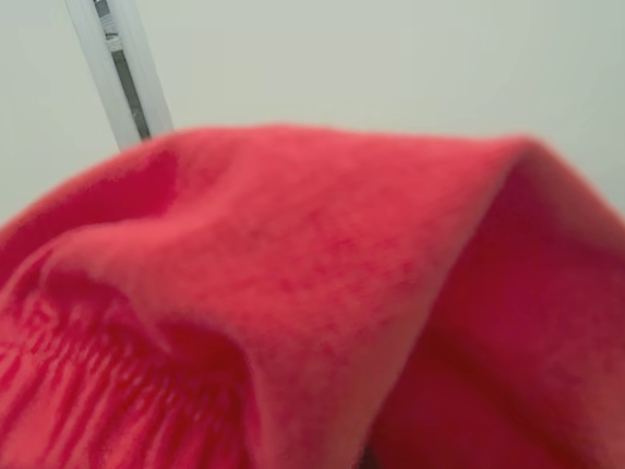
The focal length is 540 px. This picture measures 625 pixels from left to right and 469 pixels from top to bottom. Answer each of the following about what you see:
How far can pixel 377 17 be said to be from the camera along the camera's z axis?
0.857m

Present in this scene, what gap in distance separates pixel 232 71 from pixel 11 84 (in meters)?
0.307

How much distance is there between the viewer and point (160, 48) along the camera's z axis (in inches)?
29.90

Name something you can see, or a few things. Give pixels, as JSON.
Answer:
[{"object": "red cloth", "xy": [325, 323]}]

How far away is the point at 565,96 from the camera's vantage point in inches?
39.03

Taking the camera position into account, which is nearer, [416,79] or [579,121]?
[416,79]

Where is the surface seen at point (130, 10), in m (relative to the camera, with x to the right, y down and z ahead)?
(-0.253, -0.309, 0.739)

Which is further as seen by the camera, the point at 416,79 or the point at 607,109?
the point at 607,109

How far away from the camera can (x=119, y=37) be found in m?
0.742

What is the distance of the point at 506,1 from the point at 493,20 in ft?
0.121

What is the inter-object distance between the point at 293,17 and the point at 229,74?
0.127m

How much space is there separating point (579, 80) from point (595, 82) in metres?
0.034

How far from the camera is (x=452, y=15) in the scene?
89.6 cm

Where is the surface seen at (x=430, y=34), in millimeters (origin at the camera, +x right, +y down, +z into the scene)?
(182, -313, 889)

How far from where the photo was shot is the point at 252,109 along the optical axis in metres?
0.814

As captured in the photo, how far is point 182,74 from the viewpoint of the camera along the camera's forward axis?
0.775 m

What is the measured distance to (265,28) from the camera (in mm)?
803
